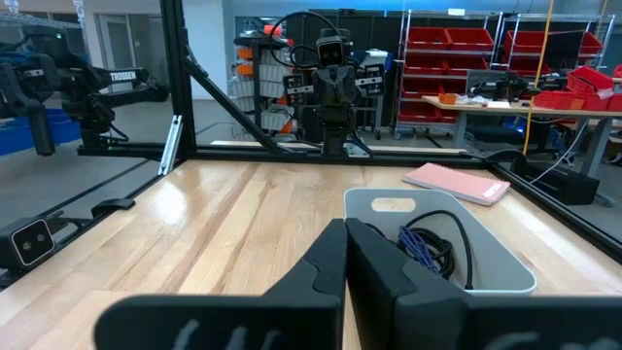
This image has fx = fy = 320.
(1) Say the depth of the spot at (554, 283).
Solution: 14 in.
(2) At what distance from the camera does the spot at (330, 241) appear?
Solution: 3 in.
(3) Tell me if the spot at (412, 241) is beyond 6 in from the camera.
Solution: Yes.
